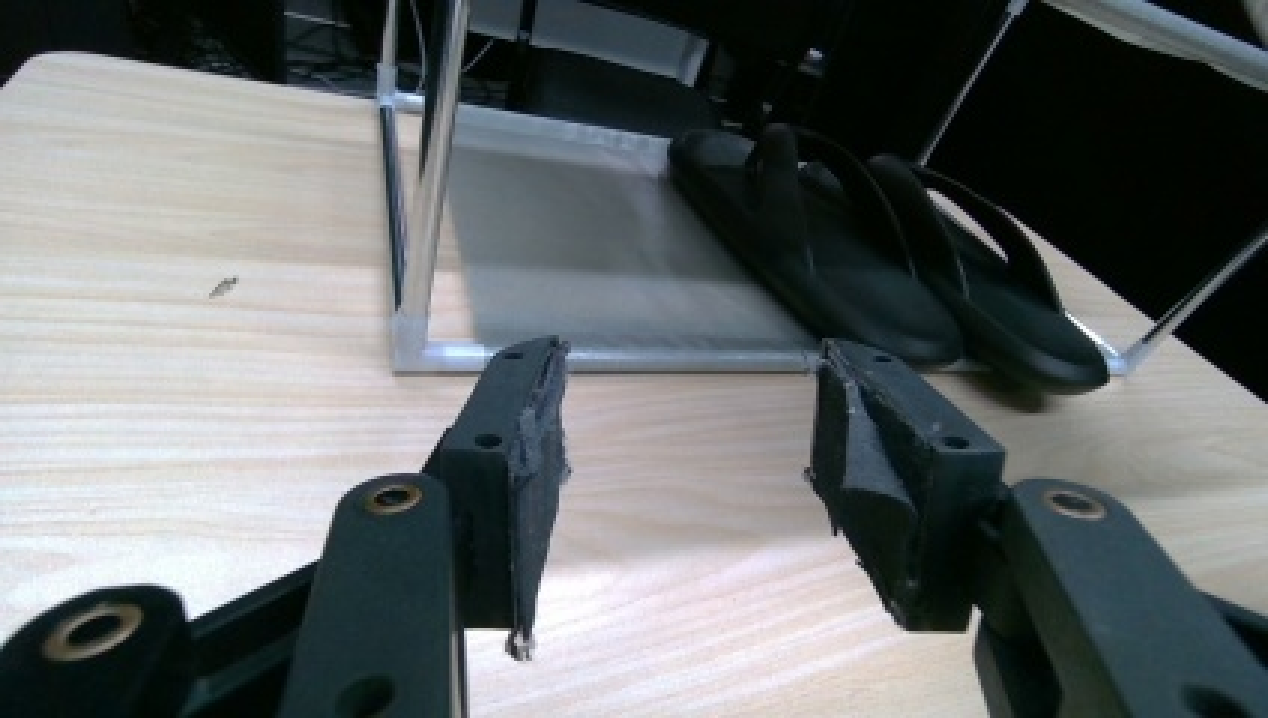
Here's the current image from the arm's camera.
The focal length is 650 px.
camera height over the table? It's 0.189 m up.
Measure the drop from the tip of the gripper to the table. The tips are 0.115 m up.
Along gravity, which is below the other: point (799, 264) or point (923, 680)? It's point (923, 680).
